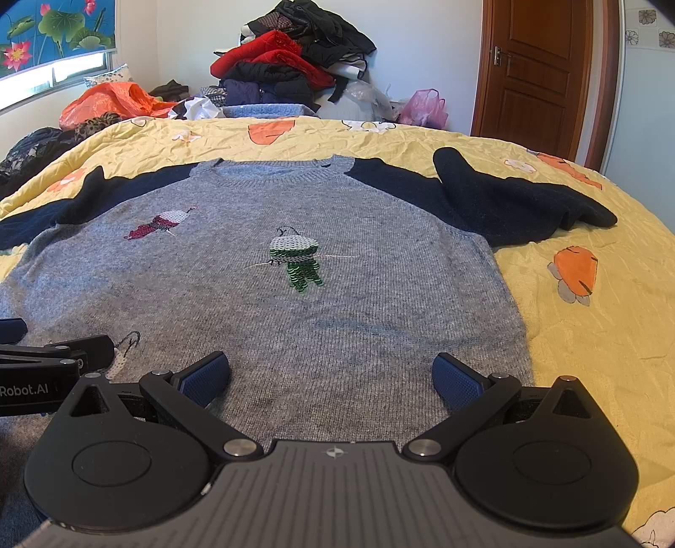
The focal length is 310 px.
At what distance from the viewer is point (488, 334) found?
157 millimetres

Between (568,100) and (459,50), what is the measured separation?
0.91 metres

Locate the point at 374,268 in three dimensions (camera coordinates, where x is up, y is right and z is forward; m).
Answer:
(0.009, 0.027, 0.204)

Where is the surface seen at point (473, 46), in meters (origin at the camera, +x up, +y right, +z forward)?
(1.646, 0.974, 1.560)

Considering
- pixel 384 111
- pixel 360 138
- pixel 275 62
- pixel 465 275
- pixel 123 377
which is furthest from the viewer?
pixel 384 111

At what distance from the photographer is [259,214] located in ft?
0.87

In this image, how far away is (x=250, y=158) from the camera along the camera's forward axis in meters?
0.41

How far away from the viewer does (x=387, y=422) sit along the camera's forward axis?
0.12 m

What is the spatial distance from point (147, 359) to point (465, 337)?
0.17 m

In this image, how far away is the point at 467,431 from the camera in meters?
0.06

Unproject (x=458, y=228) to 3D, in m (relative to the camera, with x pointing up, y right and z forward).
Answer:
(0.045, 0.104, 0.245)

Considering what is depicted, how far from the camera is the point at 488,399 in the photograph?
7.3 cm

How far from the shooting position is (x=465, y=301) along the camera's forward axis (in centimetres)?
17.7

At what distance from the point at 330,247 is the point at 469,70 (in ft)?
7.47

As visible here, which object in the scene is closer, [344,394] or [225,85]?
[344,394]

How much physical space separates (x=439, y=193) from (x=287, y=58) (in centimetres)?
153.6

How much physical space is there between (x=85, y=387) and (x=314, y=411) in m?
0.09

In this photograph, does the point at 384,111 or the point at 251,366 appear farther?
the point at 384,111

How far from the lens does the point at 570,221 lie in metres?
0.26

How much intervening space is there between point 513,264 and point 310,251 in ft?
0.51

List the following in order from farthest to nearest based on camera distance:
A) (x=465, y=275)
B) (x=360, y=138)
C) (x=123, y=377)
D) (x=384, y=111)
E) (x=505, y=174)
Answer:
1. (x=384, y=111)
2. (x=360, y=138)
3. (x=505, y=174)
4. (x=465, y=275)
5. (x=123, y=377)

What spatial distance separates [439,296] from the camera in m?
0.18

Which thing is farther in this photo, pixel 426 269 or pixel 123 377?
pixel 426 269
